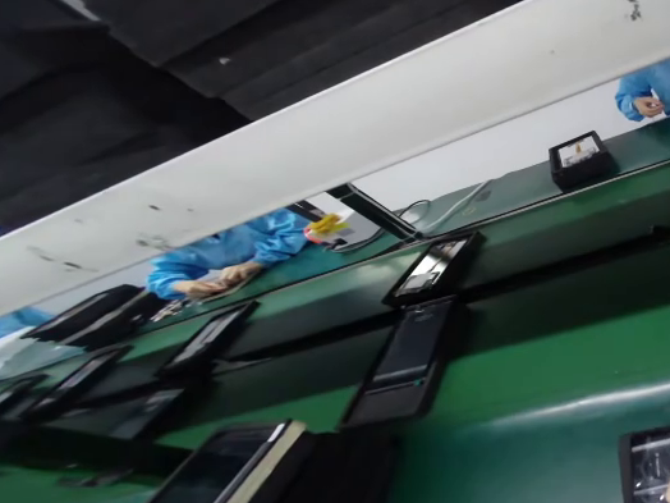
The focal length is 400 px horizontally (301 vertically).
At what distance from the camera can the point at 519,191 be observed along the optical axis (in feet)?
3.494

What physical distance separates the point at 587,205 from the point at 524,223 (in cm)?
16.8

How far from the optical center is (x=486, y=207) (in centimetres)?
112.4

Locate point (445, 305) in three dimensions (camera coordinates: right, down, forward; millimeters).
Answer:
(152, 135, 808)

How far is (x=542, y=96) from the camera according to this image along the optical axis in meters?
0.175

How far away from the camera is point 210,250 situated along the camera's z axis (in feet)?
7.157

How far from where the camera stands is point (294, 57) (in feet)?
0.781

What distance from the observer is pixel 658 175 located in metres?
0.666

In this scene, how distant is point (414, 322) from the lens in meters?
0.849

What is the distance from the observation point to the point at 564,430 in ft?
1.441

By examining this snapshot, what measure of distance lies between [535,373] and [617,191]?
0.522m

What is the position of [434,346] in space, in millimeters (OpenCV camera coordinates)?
(125, 214, 752)

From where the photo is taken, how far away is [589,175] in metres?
0.854

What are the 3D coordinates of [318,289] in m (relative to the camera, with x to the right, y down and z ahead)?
(-0.062, 0.148, 1.545)
